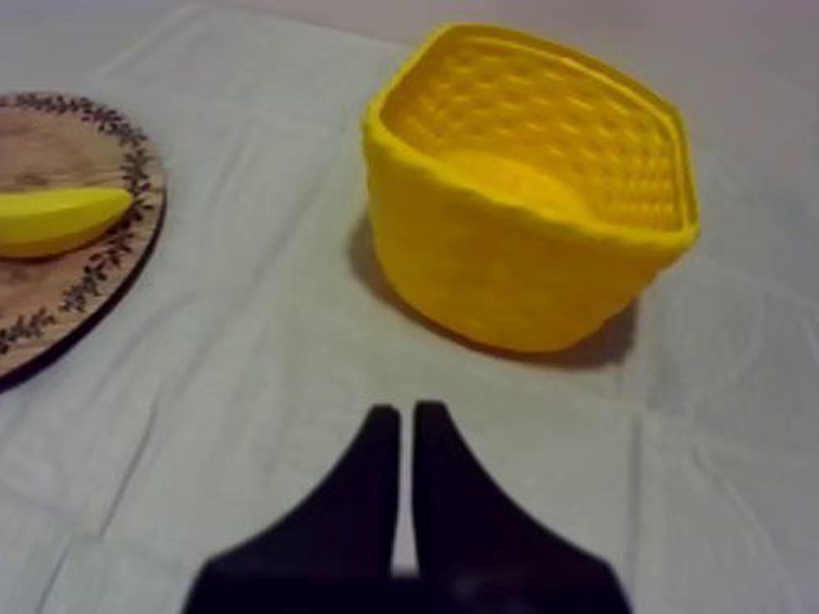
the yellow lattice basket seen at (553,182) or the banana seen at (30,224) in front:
The banana.
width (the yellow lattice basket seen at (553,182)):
6.3 inches.
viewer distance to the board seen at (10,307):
11.4 inches.
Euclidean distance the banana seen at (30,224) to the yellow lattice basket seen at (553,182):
14.4 inches.
